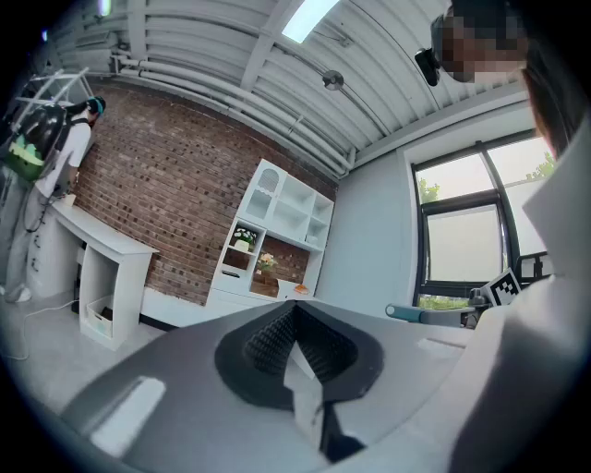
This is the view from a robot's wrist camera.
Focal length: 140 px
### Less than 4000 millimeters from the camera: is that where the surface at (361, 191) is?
yes

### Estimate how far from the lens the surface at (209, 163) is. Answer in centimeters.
roughly 130 centimeters

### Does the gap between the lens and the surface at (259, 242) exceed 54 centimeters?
yes

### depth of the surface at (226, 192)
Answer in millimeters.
roughly 1395 millimeters

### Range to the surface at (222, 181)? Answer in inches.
roughly 54 inches

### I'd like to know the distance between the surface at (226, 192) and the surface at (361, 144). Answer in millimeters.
roughly 2065 millimeters

